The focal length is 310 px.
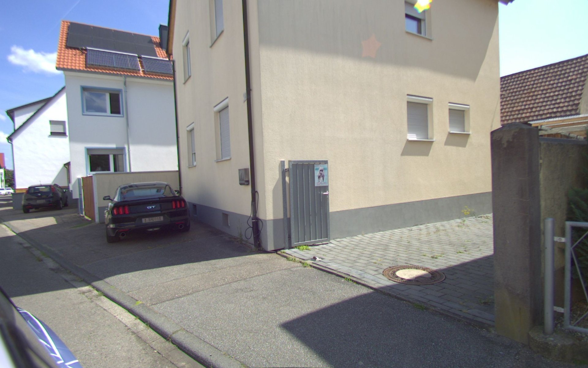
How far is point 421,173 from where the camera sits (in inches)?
305

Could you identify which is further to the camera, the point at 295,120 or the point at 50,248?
the point at 50,248

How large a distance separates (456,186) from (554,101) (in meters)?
12.8

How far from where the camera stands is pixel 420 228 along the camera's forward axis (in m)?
7.28

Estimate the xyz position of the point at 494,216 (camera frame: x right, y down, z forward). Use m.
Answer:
(5.87, 0.93, 8.73)

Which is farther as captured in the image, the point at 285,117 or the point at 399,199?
the point at 399,199

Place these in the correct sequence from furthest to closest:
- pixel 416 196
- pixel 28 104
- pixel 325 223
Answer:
1. pixel 28 104
2. pixel 416 196
3. pixel 325 223

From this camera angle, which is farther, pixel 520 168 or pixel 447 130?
pixel 447 130

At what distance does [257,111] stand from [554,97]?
61.0 feet

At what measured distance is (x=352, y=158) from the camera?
21.6ft

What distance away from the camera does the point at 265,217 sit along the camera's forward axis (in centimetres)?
555

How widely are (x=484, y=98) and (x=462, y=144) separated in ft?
6.14

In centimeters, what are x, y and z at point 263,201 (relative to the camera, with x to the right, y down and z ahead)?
(-48, 32, 564)

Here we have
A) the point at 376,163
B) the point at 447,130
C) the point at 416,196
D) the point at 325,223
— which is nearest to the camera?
the point at 325,223

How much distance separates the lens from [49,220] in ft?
40.8

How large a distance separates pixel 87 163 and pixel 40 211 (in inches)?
197

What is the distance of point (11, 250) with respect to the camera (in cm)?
731

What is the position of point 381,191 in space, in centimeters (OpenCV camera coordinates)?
(213, 18, 703)

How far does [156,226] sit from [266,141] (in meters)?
3.36

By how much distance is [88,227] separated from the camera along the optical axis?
9625mm

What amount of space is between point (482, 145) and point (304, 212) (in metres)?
6.74

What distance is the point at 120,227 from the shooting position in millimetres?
6643

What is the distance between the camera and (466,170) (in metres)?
8.84
